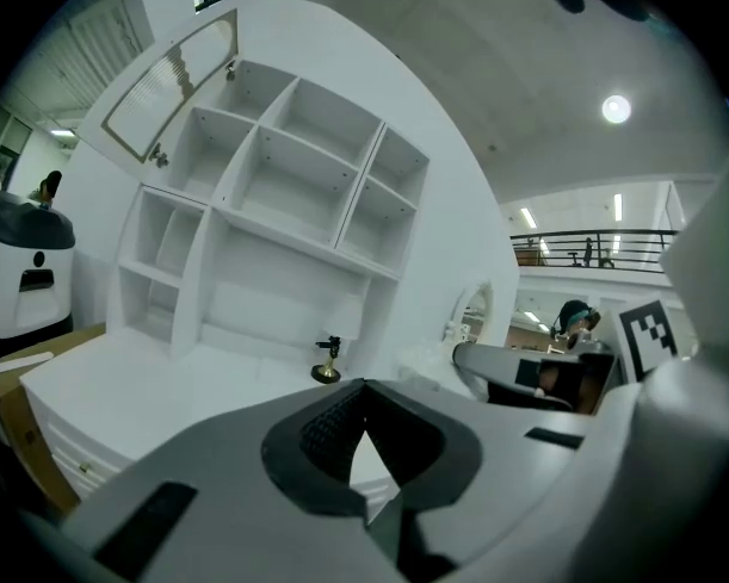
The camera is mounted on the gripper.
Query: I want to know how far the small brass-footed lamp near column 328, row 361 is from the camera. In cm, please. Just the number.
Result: 77.2
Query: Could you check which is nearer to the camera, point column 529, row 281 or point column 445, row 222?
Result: point column 445, row 222
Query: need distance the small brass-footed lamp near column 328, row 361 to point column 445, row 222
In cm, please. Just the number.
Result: 116.1
